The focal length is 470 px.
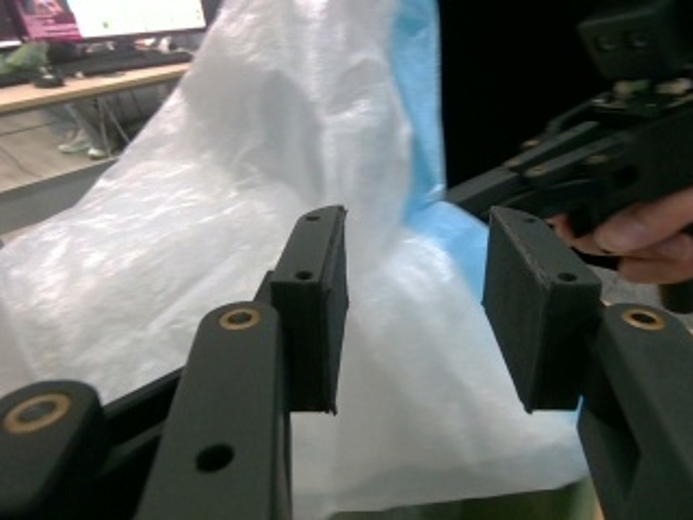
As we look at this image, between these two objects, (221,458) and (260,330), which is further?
(260,330)

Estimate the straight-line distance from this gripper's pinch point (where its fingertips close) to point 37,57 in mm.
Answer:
1919

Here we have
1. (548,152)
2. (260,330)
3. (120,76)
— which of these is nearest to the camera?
(260,330)

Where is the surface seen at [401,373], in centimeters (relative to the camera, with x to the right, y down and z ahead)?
(1.8, 3.6, 14.7)

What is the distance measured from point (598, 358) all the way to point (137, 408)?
72mm

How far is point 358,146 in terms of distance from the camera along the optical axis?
0.161 m

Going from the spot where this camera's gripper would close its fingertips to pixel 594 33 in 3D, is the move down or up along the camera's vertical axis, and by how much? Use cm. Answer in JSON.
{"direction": "up", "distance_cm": 9.0}

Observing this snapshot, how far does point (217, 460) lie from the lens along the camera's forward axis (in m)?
0.053

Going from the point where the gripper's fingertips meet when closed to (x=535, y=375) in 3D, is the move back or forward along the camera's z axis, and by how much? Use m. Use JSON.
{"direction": "back", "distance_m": 0.023}

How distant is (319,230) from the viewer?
0.319 feet

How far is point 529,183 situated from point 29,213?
196.7 cm

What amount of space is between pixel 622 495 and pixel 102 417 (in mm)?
73

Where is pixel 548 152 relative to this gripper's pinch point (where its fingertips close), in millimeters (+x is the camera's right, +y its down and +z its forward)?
(73, -42, 89)

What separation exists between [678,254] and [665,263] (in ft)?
0.034

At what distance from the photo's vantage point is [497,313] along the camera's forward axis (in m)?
0.104

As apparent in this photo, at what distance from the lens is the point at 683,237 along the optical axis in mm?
188

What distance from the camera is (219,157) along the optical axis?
0.177 meters

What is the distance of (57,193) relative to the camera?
1796mm

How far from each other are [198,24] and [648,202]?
207.2 centimetres

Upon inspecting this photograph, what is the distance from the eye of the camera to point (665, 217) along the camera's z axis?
0.172 meters

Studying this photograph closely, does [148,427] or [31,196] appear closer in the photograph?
[148,427]

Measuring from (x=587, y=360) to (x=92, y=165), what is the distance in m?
2.062

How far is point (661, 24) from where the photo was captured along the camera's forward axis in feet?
0.509

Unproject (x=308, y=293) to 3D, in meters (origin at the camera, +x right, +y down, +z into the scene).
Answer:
(-0.006, 0.006, 0.078)

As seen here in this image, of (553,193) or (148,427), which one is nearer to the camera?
(148,427)

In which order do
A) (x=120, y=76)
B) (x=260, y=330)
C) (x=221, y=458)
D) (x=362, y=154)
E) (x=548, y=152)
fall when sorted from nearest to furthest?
1. (x=221, y=458)
2. (x=260, y=330)
3. (x=362, y=154)
4. (x=548, y=152)
5. (x=120, y=76)

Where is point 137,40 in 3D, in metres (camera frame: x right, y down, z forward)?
(-0.766, -0.813, 1.804)
